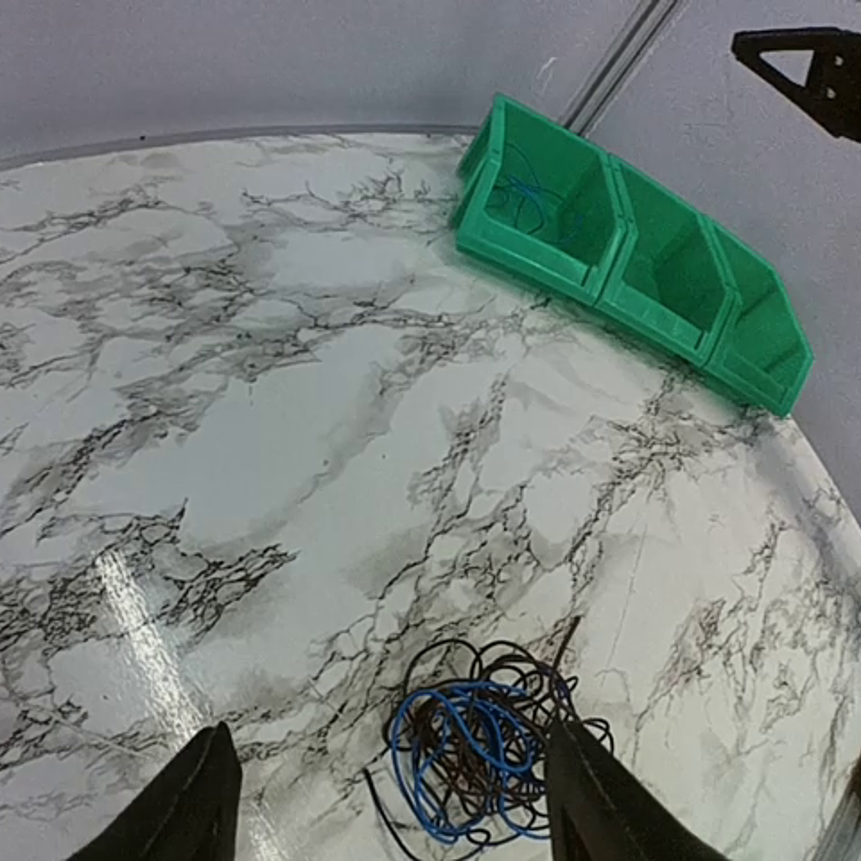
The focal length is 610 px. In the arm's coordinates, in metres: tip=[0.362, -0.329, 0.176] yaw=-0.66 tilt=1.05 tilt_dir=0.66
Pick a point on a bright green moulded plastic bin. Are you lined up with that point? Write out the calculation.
Bright green moulded plastic bin: pixel (547, 255)
Spot straight below the gripper: (239, 769)
Offset right in the picture ≈ 0.180 m
Offset up in the picture ≈ 0.340 m
Picture right, in the arm's axes = (cos(yaw), sin(yaw)) = (cos(-0.66), sin(-0.66)) = (0.790, -0.613)
Picture up, in the arm's axes = (-sin(yaw), cos(yaw)) = (0.613, 0.790)
Move = offset right × picture right + offset up × picture up = 0.180 × (0.790, -0.613) + 0.340 × (0.613, 0.790) = (0.351, 0.158) m
Goal = tip + move = (0.362, -0.329) + (0.351, 0.158) = (0.713, -0.171) m
Distance to move = √(0.351² + 0.158²) = 0.385 m
Lined up (within 0.02 m)? 0.385 ≥ 0.02, so no
